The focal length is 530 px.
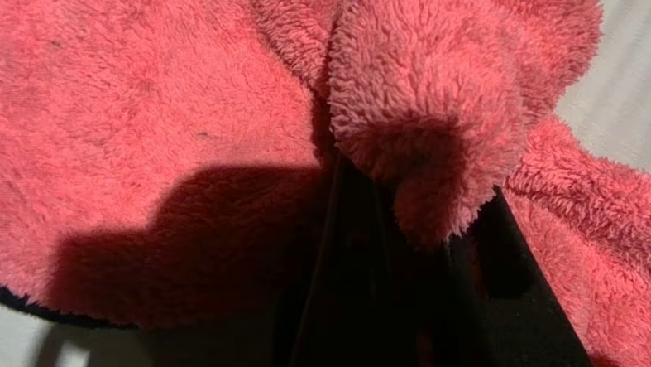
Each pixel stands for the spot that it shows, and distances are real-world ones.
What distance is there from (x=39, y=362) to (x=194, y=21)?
0.291 feet

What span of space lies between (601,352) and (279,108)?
9.6cm

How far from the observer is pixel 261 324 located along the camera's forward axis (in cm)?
13.5

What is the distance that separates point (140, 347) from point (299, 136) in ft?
0.209

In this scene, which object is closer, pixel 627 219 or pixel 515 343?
pixel 515 343

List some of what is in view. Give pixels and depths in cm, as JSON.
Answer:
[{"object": "red cloth", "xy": [186, 64], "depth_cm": 13.2}]

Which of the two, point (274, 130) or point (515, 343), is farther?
point (274, 130)

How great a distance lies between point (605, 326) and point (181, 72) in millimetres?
118

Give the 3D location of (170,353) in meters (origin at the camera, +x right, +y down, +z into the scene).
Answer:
(-0.037, 0.041, 0.134)

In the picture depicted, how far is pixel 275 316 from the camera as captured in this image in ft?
0.440

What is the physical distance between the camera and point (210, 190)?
0.129m

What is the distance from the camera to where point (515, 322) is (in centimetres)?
7.9

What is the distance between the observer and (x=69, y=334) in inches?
5.24

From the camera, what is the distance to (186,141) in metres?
0.132

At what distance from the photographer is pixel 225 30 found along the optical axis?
13.2 cm

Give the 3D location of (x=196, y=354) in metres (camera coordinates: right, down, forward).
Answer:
(-0.031, 0.041, 0.135)

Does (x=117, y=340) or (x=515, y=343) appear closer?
(x=515, y=343)

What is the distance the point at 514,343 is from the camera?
0.076m
